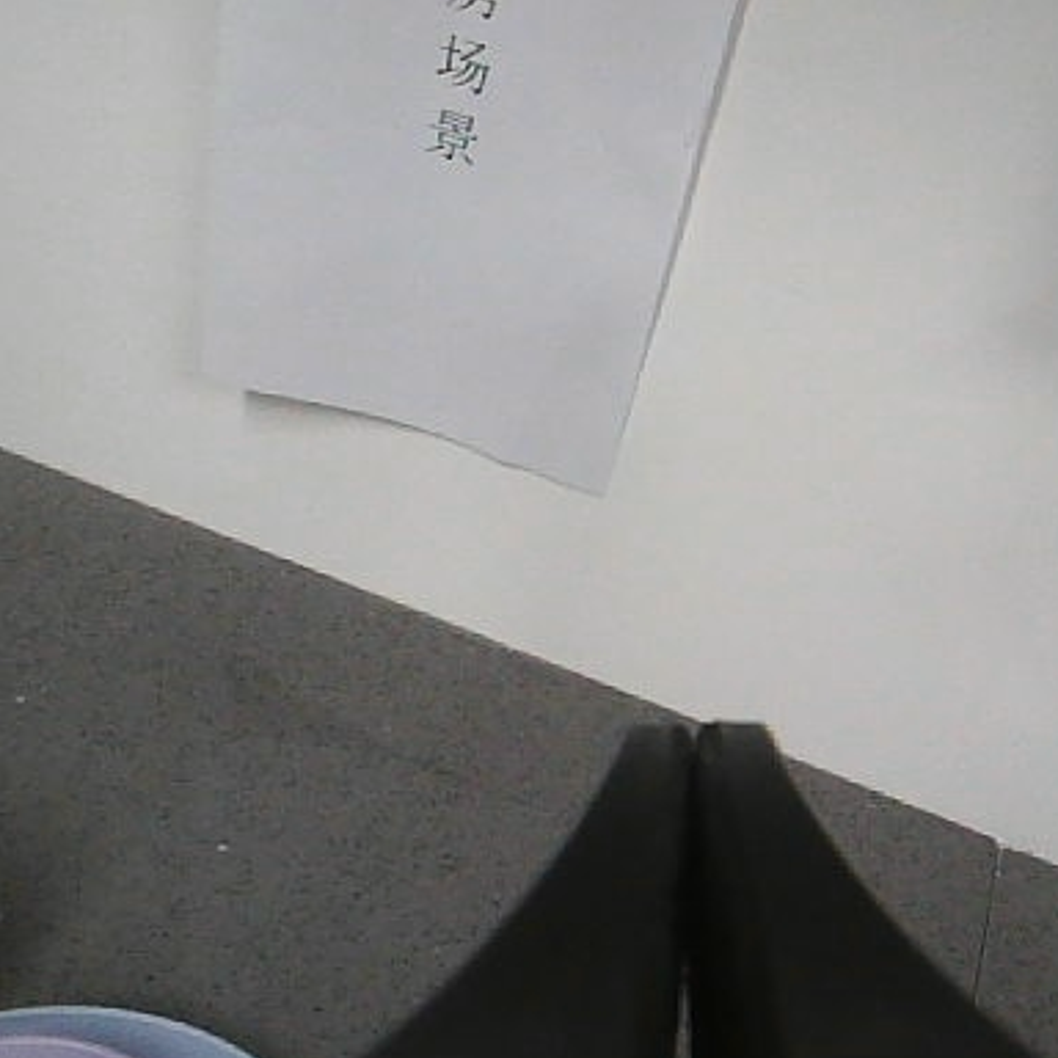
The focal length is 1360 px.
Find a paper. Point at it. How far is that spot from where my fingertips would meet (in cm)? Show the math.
Where the fingertips would meet: pixel (703, 820), depth ≈ 12.0 cm
Paper: pixel (469, 64), depth ≈ 56.6 cm
Ahead = object depth - fingertip depth = 56.6 - 12.0 = 44.6 cm
Right of the fingertips ≈ -9.6 cm
Down from the fingertips ≈ -20.2 cm
Total distance = √(ahead² + right² + down²) = √(44.6² + (-9.6)² + (-20.2)²) = 49.9 cm
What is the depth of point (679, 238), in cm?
58.2
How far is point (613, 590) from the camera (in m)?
0.687
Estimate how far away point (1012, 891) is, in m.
0.658
